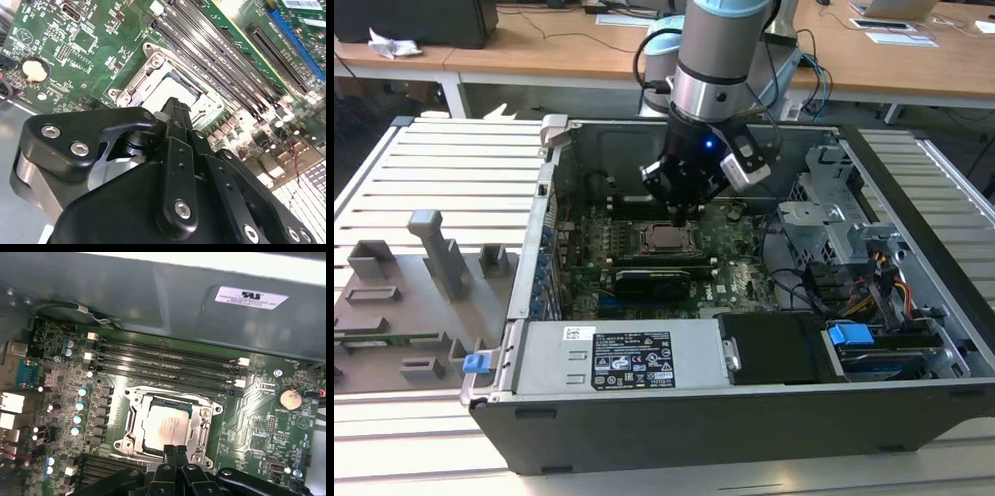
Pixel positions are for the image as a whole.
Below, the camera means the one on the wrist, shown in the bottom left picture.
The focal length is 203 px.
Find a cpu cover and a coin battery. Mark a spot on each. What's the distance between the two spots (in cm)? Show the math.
Cpu cover: at (133, 417), depth ≈ 20.4 cm
Coin battery: at (289, 398), depth ≈ 19.4 cm
Offset in the image plane ≈ 15.3 cm
Depth offset = 20.4 − 19.4 = 1.0 cm
Total distance = √(offset in the image plane² + depth offset²) = √(15.3² + 1.0²) = 15.3 cm
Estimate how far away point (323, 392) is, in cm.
17.7
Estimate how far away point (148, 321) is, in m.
0.179
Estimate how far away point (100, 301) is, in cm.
14.8
